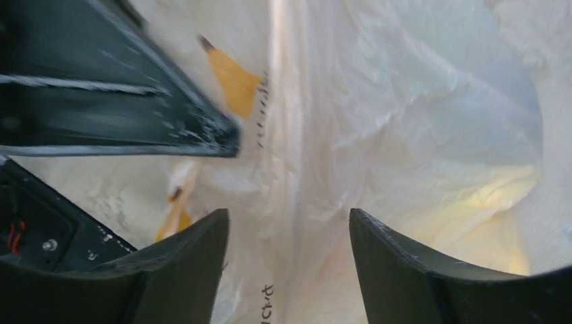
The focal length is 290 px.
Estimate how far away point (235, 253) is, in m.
0.306
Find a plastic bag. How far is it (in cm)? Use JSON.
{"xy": [376, 91], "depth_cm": 27.8}
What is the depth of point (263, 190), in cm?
29.8
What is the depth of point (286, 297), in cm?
30.0
